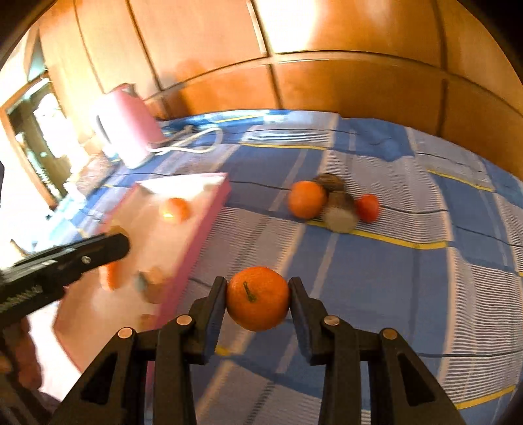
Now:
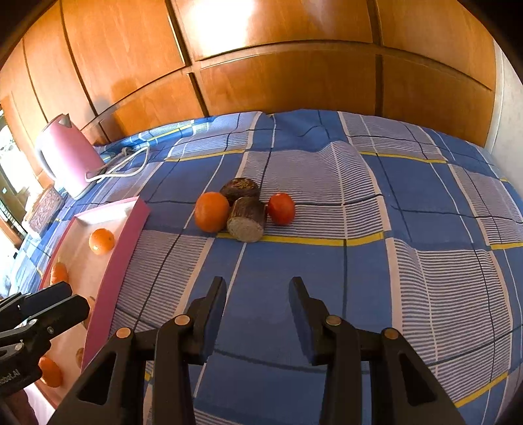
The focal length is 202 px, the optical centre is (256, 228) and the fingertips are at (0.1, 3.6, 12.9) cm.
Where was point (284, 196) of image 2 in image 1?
[372, 197]
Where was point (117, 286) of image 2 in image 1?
[193, 257]
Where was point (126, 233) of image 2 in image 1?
[211, 206]
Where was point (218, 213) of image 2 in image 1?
[315, 202]
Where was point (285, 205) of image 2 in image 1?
[373, 205]
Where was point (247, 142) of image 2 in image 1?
[326, 141]
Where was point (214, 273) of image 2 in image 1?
[307, 256]
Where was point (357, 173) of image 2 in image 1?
[425, 188]
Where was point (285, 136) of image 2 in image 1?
[361, 142]
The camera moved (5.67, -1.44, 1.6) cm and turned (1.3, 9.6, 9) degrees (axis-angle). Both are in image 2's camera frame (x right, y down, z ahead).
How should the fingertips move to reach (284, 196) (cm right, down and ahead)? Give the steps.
Match in image 1: (372, 197)
Lens distortion: too large to triangulate
Depth by eye ≈ 18.3 cm
Right of the camera = (x - centre x) · depth / focal length = (284 - 256) · 18.3 / 202 = 2.5 cm
Down from the camera = (y - centre y) · depth / focal length = (196 - 228) · 18.3 / 202 = -2.9 cm
From the fingertips = (right, down, depth) - fingertips = (2.5, -2.9, 18.3) - (0.1, 3.6, 12.9) = (2.4, -6.5, 5.4) cm
Between the fingers? no
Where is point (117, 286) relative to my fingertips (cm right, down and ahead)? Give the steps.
Match in image 1: (193, 257)
Lens distortion: too large to triangulate
Depth by eye ≈ 16.9 cm
Right of the camera ≈ -14.7 cm
Down from the camera ≈ 6.1 cm
From the fingertips = (right, down, depth) - fingertips = (-14.7, 6.1, 16.9) - (0.1, 3.6, 12.9) = (-14.8, 2.5, 4.0) cm
Between the fingers? no
